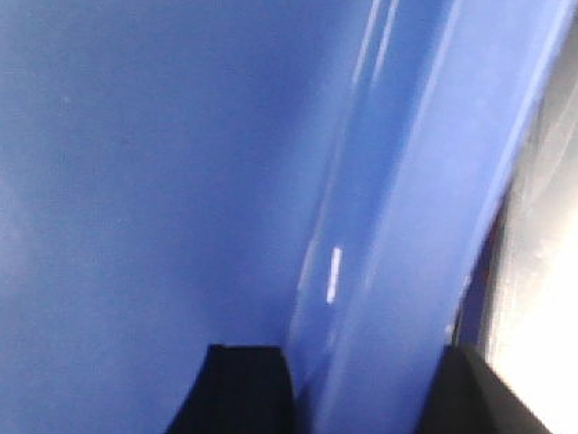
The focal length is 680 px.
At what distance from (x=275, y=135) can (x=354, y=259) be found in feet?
0.236

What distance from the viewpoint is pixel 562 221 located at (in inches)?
9.42

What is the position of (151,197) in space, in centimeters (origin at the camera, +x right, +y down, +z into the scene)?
(-3.1, -0.4, 15.8)

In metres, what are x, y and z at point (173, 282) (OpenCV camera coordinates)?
(-0.026, 0.015, 0.160)

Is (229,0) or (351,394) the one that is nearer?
(351,394)

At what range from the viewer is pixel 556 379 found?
0.215m

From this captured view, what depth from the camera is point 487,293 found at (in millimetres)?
225

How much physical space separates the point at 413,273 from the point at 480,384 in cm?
2.1

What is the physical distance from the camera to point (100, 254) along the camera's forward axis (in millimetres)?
160

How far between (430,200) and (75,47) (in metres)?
0.105

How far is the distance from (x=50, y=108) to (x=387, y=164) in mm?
95

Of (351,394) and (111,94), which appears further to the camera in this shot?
(111,94)

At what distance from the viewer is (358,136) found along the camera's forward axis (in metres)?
0.134

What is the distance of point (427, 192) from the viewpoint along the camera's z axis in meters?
0.082

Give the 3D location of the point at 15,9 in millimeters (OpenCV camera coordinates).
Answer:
(-61, -47, 158)

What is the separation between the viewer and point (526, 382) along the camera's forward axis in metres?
0.217

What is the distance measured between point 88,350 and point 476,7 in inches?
4.78

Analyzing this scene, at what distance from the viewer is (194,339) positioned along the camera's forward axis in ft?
0.528

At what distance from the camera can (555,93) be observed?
0.248 m

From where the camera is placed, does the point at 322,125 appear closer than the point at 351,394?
No
